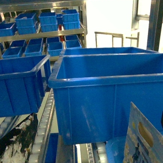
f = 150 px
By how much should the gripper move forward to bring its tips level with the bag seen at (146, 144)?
~6.7 cm
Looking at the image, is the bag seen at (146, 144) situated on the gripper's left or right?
right
